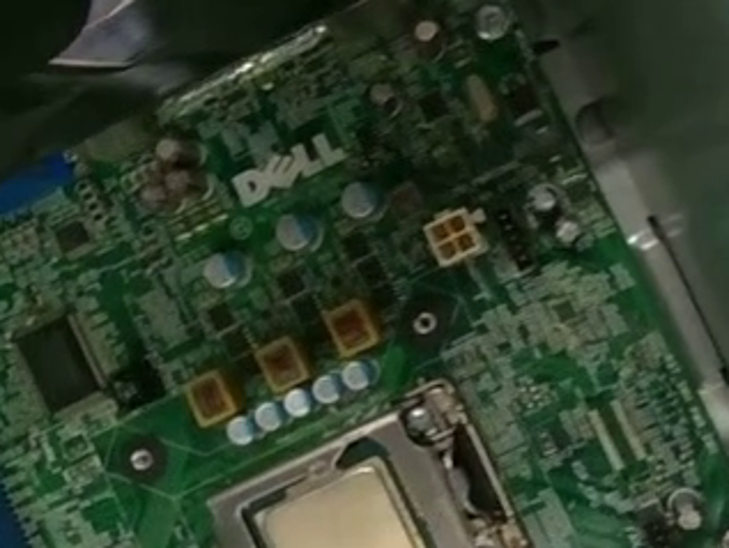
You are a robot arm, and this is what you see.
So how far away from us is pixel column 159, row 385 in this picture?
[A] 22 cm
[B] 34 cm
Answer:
[A]
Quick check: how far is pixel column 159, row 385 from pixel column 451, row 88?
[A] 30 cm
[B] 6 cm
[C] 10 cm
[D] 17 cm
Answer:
[C]
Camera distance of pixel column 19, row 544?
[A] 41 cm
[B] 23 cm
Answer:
[B]
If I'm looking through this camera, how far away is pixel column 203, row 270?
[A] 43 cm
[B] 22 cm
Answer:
[B]
